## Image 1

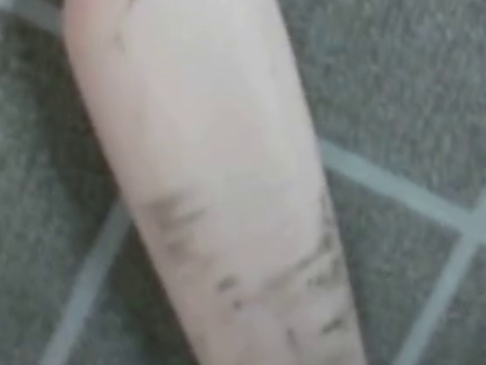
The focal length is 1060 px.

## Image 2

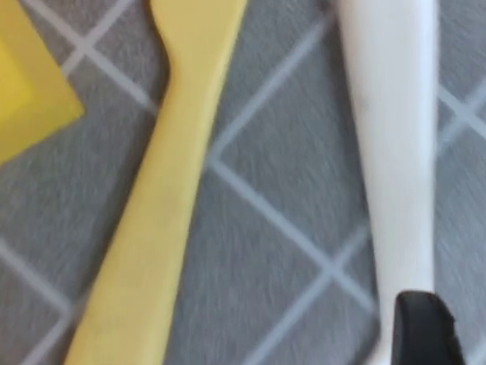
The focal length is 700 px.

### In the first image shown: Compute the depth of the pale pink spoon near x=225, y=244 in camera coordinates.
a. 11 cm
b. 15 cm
a. 11 cm

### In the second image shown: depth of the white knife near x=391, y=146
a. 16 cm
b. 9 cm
a. 16 cm

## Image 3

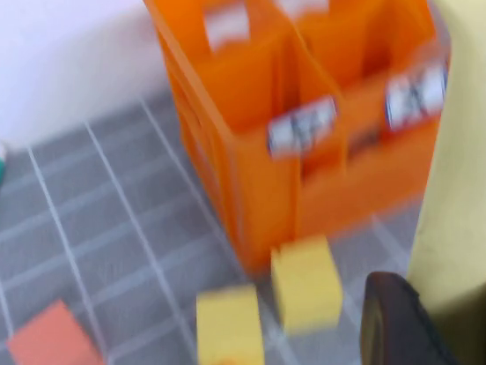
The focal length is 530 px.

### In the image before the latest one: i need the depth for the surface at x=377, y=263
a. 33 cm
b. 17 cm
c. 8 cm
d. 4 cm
b. 17 cm

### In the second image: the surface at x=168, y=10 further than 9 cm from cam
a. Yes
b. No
a. Yes

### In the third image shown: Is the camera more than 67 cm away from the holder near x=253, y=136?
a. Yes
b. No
b. No

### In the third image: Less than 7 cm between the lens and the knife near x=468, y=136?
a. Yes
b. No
b. No

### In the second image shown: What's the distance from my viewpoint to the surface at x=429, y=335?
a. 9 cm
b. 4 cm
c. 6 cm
a. 9 cm

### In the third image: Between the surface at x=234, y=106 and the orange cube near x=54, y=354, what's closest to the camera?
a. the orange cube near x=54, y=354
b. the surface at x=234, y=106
a. the orange cube near x=54, y=354

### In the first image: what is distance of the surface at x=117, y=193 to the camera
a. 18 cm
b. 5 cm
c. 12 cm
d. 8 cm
c. 12 cm

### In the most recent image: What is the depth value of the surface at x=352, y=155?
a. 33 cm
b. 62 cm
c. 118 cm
a. 33 cm

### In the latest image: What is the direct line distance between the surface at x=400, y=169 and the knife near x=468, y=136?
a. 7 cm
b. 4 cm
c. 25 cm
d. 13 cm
c. 25 cm

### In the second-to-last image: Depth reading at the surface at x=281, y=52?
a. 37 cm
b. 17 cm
b. 17 cm

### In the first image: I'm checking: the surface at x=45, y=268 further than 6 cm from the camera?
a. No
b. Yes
b. Yes

